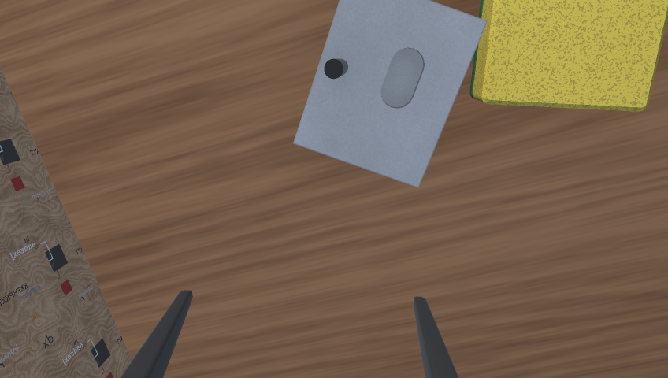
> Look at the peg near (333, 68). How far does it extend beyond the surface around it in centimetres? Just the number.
3.2
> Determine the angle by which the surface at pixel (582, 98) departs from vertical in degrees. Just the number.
90
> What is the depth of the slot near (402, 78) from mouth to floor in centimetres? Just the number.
0.5
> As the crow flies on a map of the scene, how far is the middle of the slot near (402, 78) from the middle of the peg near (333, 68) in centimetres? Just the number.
2.5
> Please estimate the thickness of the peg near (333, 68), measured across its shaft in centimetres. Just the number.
0.7
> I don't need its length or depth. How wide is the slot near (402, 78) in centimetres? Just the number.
1.3
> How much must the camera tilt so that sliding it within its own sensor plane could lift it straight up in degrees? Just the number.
74
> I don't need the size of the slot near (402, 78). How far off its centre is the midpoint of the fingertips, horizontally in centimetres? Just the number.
7.2
